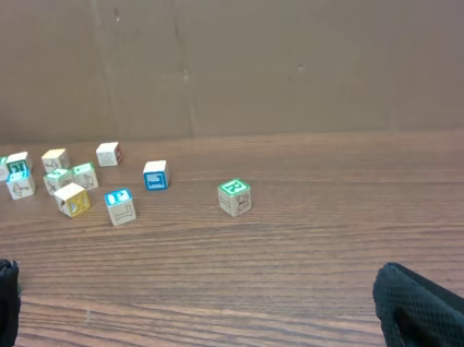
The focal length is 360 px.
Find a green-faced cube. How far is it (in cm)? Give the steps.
Pixel: (235, 190)
Endpoints: (233, 179), (236, 215)
Size in pixels = √((236 - 233)² + (215 - 179)²) = 36 px
Physical size ≈ 4.3 cm
Depth = focal length × physical size / size in pixels = 360 × 4.3 / 36 = 43.0 cm
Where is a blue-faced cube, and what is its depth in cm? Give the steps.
Pixel: (118, 199)
Endpoints: (116, 190), (125, 222)
Size in pixels = √((125 - 116)² + (222 - 190)²) = 33 px
Physical size ≈ 4.2 cm
Depth = focal length × physical size / size in pixels = 360 × 4.2 / 33 = 45.8 cm
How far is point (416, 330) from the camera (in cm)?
7.9
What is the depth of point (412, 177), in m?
0.453
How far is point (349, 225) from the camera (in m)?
0.384
